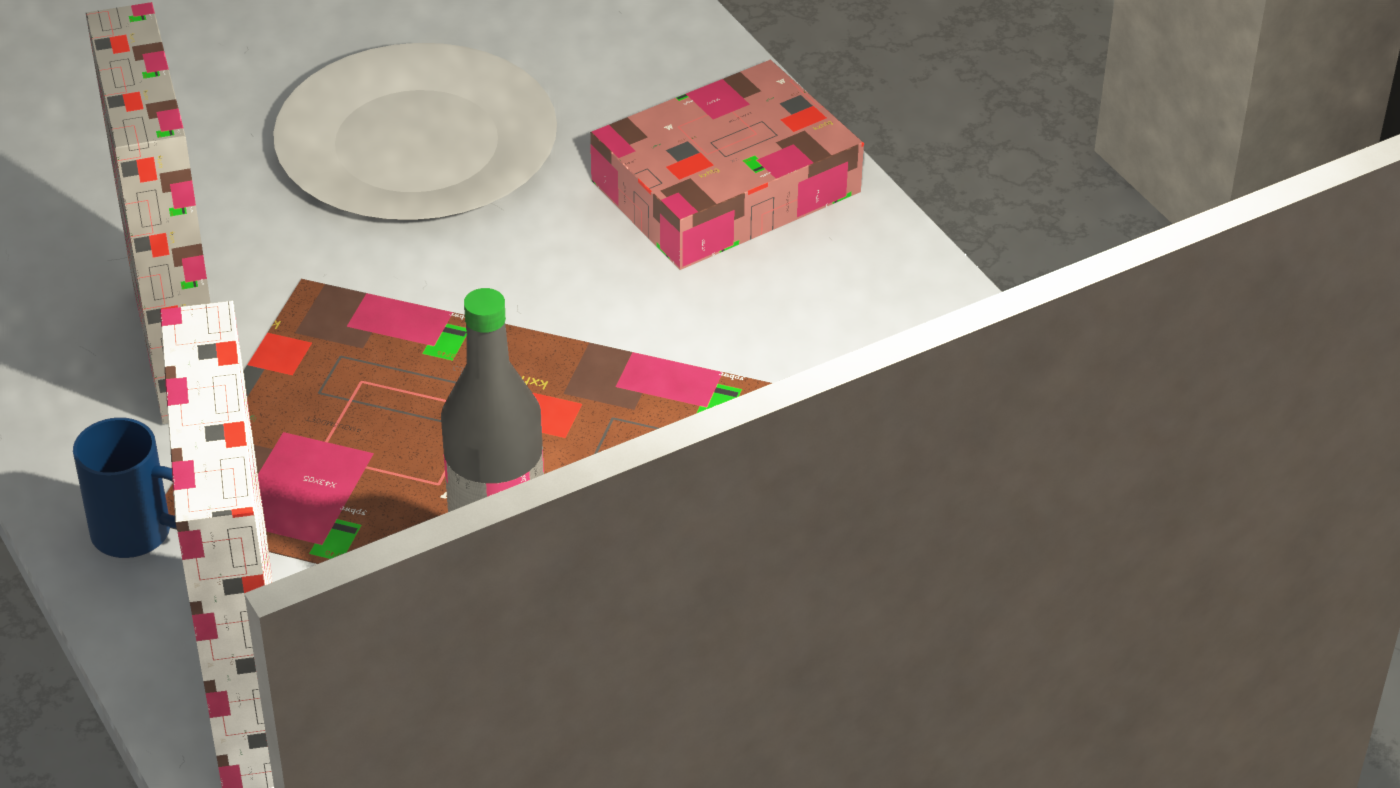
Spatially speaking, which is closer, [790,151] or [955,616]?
[955,616]

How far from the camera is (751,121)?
261.7 cm

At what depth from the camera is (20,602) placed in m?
3.326

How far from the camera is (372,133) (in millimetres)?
2688

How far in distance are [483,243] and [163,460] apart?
37.7 centimetres

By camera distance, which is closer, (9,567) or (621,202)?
(621,202)

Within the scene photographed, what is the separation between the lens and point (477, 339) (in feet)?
6.825

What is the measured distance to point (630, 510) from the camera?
5.289ft

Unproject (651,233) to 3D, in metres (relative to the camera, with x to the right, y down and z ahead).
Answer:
(-0.044, -0.146, 2.577)

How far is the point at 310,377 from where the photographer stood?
2450mm

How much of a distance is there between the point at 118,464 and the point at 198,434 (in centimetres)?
35.1

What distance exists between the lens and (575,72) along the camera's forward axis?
2.765m

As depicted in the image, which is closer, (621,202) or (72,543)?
(72,543)

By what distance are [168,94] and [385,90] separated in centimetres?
50.4

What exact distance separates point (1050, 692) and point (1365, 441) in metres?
0.282

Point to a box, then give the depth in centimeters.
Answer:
(149, 171), 222.2 centimeters

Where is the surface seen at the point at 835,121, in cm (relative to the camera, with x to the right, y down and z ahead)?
(12.5, -25.1, 261.8)

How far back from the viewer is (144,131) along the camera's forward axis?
2.213 metres
